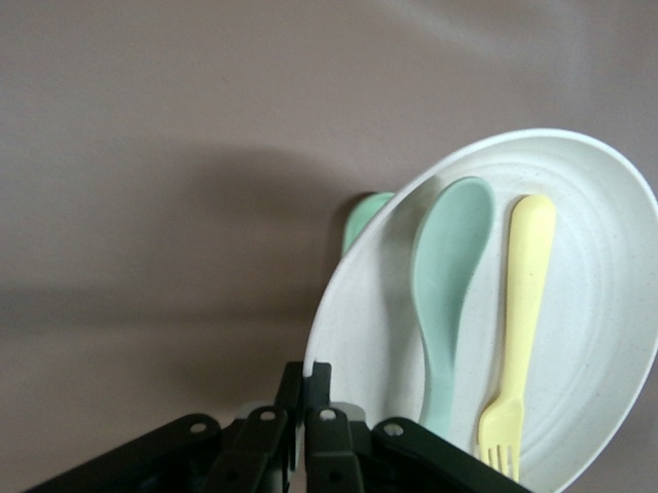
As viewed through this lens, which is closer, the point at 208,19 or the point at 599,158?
the point at 599,158

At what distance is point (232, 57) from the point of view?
0.882 feet

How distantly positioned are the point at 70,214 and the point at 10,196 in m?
0.032

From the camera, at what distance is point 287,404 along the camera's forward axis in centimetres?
13.0

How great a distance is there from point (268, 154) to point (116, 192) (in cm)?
10.4

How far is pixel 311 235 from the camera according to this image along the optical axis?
312 mm

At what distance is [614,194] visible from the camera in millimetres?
186

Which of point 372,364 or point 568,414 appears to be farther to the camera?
point 568,414

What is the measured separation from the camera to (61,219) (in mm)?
249

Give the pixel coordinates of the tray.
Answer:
(359, 221)

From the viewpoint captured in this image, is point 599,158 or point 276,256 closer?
point 599,158

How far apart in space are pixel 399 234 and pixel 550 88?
12.33 inches

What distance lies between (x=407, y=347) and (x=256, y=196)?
16.6cm

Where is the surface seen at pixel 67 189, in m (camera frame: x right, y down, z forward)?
(-0.166, -0.038, 0.247)

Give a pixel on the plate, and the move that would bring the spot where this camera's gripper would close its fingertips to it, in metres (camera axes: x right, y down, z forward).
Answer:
[606,308], offset (0.159, -0.031, 0.050)

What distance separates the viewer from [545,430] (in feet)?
0.709

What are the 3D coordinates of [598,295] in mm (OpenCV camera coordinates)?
(144, 24, 214)

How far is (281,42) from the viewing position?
0.279 m

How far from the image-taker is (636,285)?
0.205 metres
